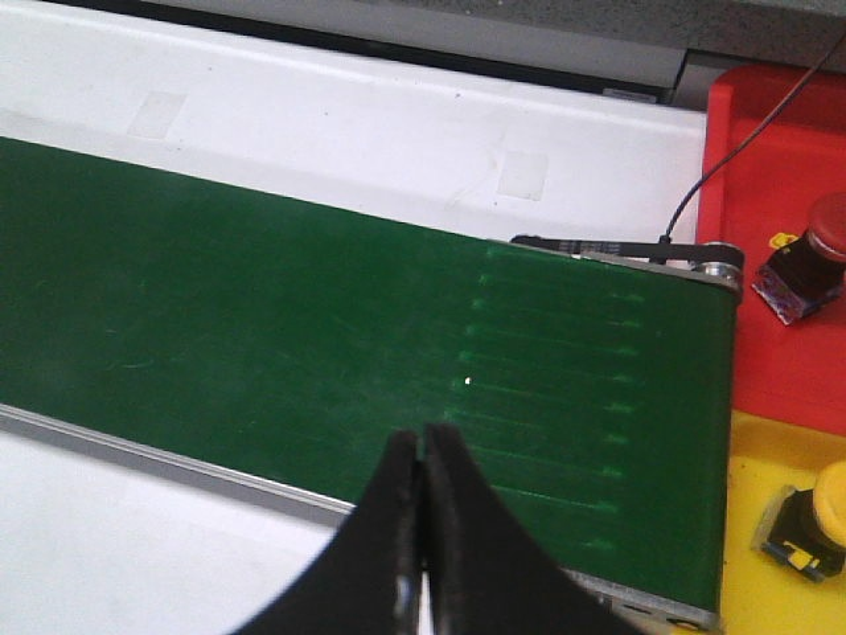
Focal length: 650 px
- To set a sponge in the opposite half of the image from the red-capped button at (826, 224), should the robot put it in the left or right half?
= left
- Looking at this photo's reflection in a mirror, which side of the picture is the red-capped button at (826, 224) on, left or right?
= left
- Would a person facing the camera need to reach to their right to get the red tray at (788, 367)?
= no
